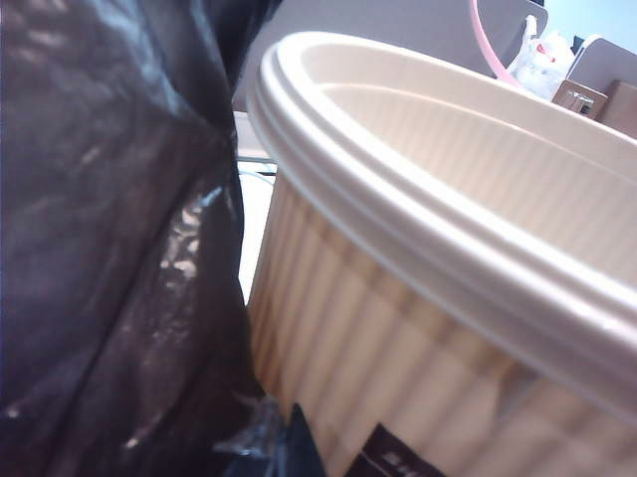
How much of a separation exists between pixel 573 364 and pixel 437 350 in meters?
0.03

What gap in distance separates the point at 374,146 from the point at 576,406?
2.45 inches

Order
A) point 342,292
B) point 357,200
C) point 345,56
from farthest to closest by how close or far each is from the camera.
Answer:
point 345,56 > point 342,292 > point 357,200

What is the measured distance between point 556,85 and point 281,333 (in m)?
1.00

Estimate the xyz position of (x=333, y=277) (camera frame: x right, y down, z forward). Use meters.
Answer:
(0.002, 0.009, 0.112)

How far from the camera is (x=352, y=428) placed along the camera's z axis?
0.12 metres

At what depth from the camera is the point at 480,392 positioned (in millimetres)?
94

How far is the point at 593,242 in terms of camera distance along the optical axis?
26.3cm

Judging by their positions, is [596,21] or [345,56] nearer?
[345,56]

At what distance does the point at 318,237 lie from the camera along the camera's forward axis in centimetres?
11.3

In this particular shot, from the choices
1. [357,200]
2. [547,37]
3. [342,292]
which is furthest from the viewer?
[547,37]

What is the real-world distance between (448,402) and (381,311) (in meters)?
0.02

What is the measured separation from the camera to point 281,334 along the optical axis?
0.455 ft

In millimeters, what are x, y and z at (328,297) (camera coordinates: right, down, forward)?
(0, 15, 115)

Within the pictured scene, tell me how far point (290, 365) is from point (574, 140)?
0.723ft

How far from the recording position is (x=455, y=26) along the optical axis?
2.748ft

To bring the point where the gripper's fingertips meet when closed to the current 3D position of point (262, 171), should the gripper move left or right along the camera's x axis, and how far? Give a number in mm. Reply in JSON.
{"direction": "left", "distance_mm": 88}

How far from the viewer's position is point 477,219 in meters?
0.08

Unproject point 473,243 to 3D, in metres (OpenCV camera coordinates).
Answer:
(0.025, 0.001, 0.077)

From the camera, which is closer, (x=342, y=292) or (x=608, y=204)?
(x=342, y=292)

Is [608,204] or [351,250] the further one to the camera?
[608,204]

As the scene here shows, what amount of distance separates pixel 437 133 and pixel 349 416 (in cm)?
18.8

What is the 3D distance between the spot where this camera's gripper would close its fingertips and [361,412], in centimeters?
2.8

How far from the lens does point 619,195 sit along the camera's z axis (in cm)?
25.5

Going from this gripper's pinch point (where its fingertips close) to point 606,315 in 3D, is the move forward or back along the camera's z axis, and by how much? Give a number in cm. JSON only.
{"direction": "back", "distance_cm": 2.6}

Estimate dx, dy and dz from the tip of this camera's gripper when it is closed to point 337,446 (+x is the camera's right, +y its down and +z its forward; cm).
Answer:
(1.2, 2.0, 3.1)

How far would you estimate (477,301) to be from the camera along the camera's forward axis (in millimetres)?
77
